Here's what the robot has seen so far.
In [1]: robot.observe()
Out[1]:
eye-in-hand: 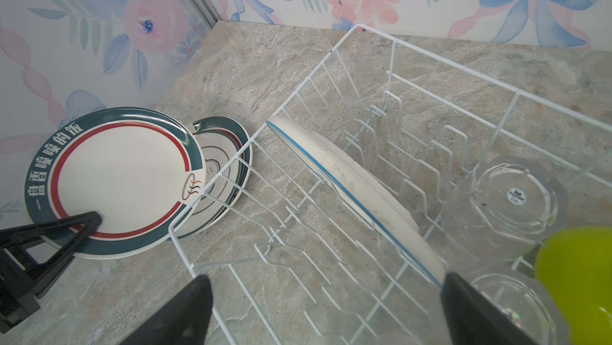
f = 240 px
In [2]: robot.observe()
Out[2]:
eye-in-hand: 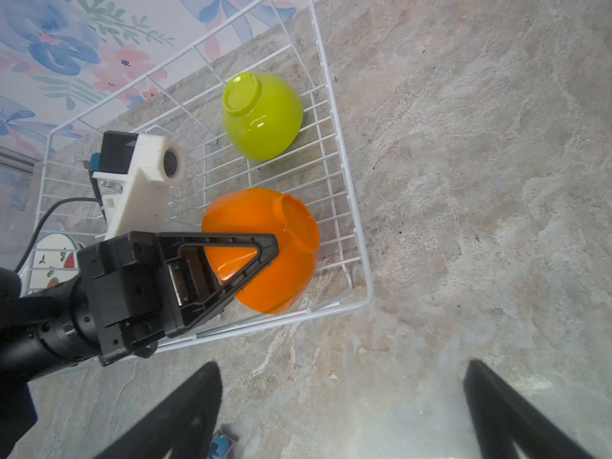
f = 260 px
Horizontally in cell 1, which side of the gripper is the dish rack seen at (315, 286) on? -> left
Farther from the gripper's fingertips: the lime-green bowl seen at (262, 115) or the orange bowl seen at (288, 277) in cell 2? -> lime-green bowl
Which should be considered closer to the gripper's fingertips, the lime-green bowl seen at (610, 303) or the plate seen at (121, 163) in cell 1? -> lime-green bowl
